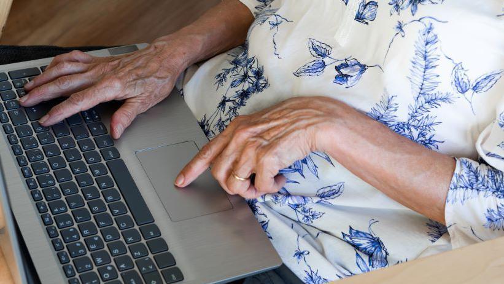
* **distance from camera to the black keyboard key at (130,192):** 112.0cm
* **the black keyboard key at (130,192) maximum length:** 8.5cm
